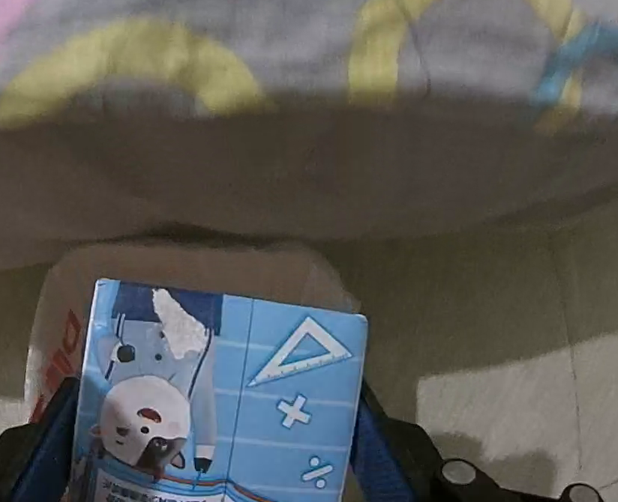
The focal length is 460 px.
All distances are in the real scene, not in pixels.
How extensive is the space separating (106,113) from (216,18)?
4.6cm

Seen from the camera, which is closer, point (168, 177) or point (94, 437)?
point (94, 437)

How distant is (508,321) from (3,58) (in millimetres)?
604

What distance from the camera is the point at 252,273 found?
1.119 ft

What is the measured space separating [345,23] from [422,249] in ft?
1.56

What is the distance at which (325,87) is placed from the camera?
0.14m

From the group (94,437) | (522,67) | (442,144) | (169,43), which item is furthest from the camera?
(442,144)

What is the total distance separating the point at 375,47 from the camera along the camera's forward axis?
0.453 ft

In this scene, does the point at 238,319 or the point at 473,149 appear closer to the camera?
the point at 238,319

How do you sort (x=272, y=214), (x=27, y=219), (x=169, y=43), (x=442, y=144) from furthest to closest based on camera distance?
1. (x=272, y=214)
2. (x=27, y=219)
3. (x=442, y=144)
4. (x=169, y=43)

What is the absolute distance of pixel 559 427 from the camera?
53.8 centimetres

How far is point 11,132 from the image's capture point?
4.90 inches

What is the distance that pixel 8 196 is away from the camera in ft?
0.61

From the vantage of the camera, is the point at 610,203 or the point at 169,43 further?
the point at 610,203

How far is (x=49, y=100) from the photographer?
120 millimetres

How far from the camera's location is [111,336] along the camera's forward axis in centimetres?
9.1

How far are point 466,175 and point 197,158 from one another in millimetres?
133

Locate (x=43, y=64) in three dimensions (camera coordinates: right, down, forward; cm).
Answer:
(-7.9, -6.0, 11.7)

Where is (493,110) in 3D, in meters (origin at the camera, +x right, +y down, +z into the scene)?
(0.071, -0.052, 0.158)

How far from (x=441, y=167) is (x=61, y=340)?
0.29m

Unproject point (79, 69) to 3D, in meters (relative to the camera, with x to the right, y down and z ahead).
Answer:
(-0.067, -0.057, 0.121)

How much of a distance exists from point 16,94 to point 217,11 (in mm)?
68

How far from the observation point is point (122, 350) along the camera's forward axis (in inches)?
3.59
